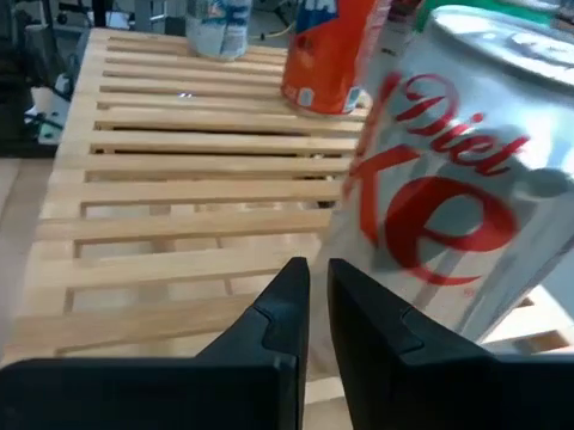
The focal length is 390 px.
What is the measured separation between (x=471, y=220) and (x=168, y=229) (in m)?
0.144

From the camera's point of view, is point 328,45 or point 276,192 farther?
point 328,45

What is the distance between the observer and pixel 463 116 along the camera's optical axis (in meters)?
0.083

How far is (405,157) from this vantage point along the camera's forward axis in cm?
9.2

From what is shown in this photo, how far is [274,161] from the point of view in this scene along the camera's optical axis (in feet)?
0.847

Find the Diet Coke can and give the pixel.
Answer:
(389, 275)

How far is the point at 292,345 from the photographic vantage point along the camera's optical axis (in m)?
0.062

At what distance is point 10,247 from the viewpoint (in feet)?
1.195

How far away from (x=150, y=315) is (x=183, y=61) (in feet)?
0.876

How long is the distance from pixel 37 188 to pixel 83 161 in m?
0.267

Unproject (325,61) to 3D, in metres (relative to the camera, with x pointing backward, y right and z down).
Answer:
(-0.283, 0.028, -0.112)

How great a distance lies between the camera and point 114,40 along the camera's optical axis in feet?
1.184

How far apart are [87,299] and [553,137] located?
167mm

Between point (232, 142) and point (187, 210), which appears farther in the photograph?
point (232, 142)

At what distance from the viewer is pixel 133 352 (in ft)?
0.471

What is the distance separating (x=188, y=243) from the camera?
19.6cm

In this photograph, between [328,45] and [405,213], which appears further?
[328,45]

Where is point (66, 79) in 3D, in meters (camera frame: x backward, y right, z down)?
(-0.552, -0.314, -0.193)
